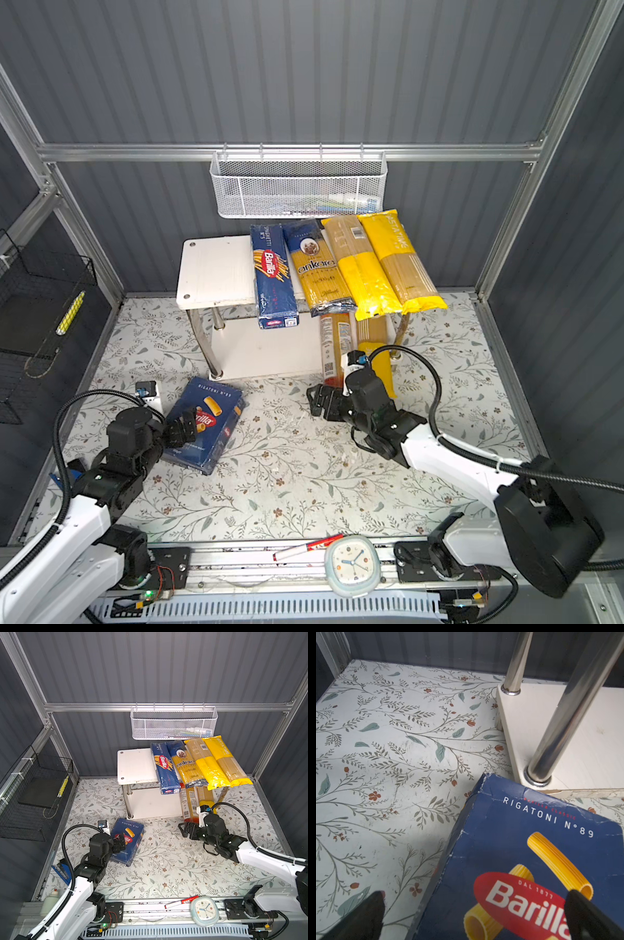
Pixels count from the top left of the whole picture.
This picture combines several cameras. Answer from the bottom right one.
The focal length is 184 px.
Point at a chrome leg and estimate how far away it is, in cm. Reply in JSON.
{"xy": [560, 717], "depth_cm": 13.7}
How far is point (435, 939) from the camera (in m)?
0.12
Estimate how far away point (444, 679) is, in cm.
40.9
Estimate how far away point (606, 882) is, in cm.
14.7
